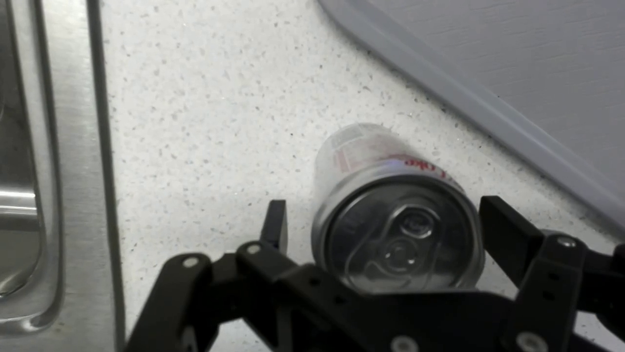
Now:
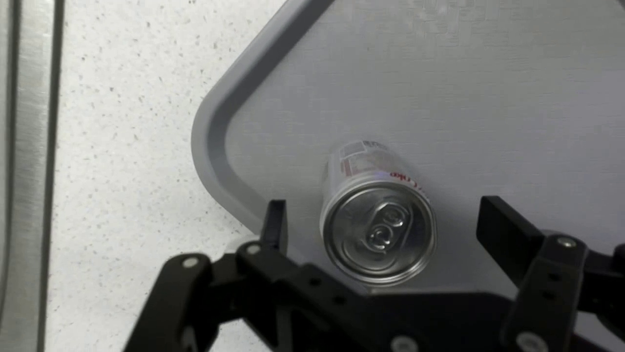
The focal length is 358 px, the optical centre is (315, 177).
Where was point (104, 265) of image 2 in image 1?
[205, 183]
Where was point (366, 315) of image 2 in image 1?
on the gripper
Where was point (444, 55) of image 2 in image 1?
out of view
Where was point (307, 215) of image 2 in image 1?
[477, 57]
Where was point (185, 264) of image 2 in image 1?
on the gripper
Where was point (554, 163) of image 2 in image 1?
out of view
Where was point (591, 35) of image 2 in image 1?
out of view
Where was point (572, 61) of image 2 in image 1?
out of view
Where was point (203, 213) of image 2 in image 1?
[332, 81]
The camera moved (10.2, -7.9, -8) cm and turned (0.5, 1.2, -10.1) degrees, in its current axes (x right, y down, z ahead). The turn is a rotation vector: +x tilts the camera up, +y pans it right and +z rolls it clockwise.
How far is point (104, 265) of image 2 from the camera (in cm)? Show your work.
In image 1: (205, 183)
Lens distortion: small
Without the rotation = (205, 183) rotated by (-0.5, -1.2, 10.1) degrees = (197, 166)
Shift in y = 166 - 265 = -99 px
Pixels from centre = 166 - 177 = -11 px
Depth = (focal length * move down - pixels from centre * move ahead) / shift = (358 * (-7.9) - (-11) * (-8)) / (-99) = (-2828.2 - 88) / (-99) = -2916.2 / (-99) = 29.5 cm
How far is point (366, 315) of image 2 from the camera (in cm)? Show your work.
In image 1: it moves with the camera, so can't triangulate
Depth ~ 7.9 cm
